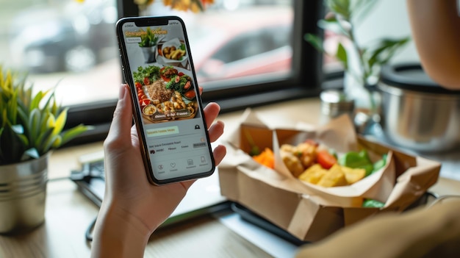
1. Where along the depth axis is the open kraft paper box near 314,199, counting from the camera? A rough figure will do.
24 inches
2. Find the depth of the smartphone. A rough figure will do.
24 inches
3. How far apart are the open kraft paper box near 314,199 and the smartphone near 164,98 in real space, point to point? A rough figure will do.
6 inches
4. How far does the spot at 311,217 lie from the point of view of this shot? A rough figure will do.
24 inches
